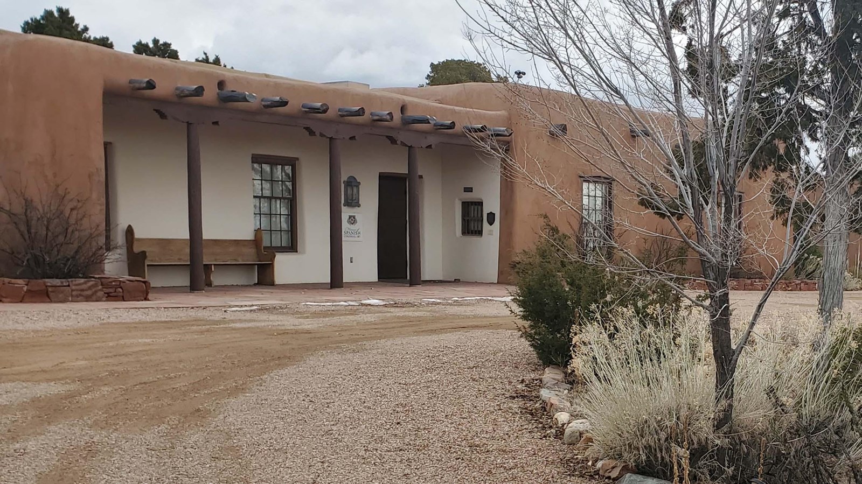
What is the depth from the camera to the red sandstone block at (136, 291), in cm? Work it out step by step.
Opposite edges: (122, 290), (148, 290)
True size across the view ≈ 38.3 cm
Size in pixels = 148 - 122 = 26 px
Focal length ≈ 850 px
Depth = focal length × true size / size in pixels = 850 × 38.3 / 26 = 1252.1 cm
